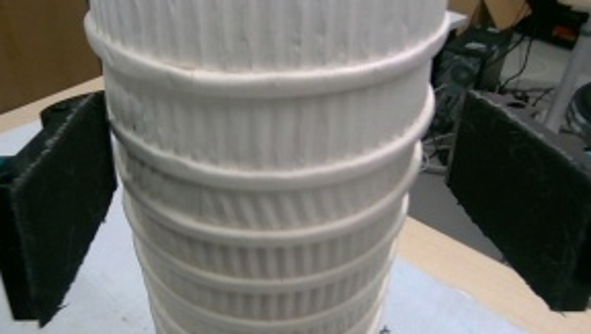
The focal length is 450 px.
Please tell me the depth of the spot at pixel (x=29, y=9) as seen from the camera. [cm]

166.1 centimeters or so.

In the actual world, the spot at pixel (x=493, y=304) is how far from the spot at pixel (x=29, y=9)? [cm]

Approximately 192.0 centimeters.

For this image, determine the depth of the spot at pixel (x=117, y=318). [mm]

362 millimeters, roughly.

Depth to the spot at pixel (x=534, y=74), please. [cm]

Roughly 233.8 centimeters from the viewpoint.

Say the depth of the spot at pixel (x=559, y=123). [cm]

Around 166.0 centimeters.

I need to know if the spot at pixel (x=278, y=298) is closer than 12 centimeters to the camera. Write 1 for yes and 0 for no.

1

